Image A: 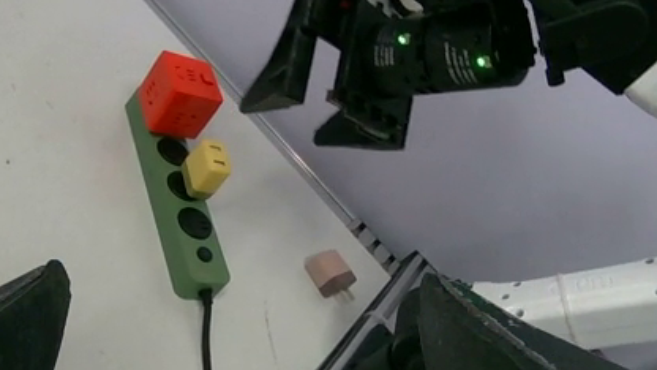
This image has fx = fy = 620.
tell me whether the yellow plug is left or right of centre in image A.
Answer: Left.
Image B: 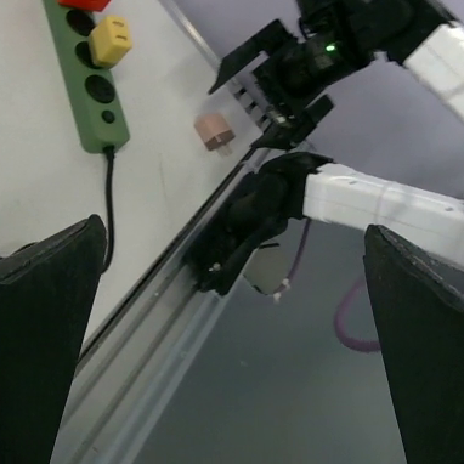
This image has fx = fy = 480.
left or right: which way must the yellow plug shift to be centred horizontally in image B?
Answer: Right.
